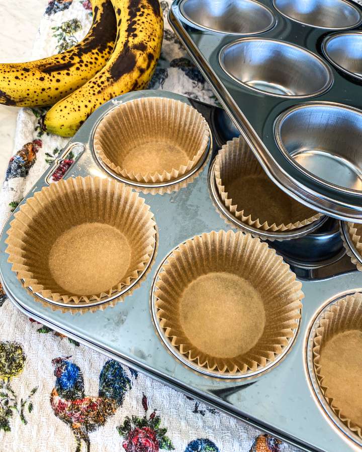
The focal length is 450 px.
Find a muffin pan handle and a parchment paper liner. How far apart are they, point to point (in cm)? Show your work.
Muffin pan handle: pixel (65, 162), depth ~ 23.6 cm
Parchment paper liner: pixel (74, 213), depth ~ 23.3 cm
Offset in the image plane ~ 2.8 cm
Depth offset = 23.6 - 23.3 = 0.3 cm
Straight-line distance = sqrt(offset in the image plane**2 + depth offset**2) = sqrt(2.8**2 + 0.3**2) = 2.8 cm
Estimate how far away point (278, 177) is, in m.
0.20
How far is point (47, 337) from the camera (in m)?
0.21
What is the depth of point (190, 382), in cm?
18.4
